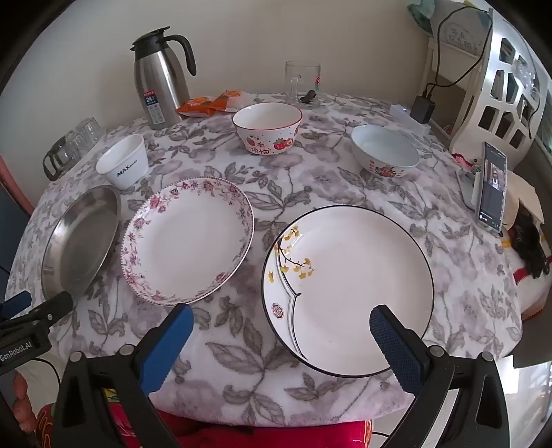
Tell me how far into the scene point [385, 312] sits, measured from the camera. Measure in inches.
Roughly 3.5 inches from the viewpoint.
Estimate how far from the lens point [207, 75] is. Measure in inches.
Its depth is about 17.7 inches.
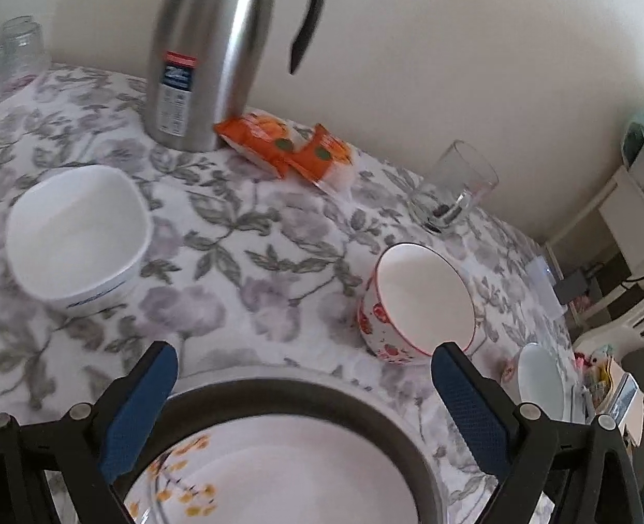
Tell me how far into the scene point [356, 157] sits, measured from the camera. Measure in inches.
Roughly 15.2 inches from the viewpoint.
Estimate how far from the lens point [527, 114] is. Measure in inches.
Its depth is about 16.5 inches.
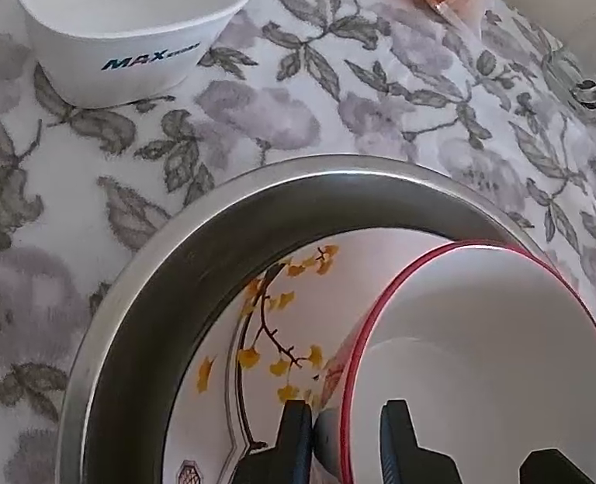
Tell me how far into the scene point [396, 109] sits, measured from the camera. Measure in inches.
Roughly 11.5 inches from the viewpoint.
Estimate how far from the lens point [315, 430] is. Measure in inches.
Its depth is about 4.3 inches.
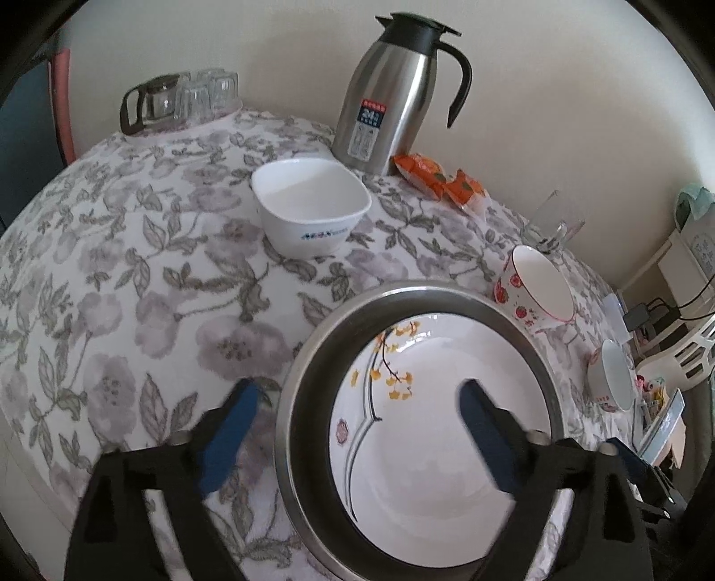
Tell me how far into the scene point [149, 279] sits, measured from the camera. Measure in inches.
Roughly 8.2 inches from the viewpoint.
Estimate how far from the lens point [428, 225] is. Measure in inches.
Its depth is about 13.9 inches.
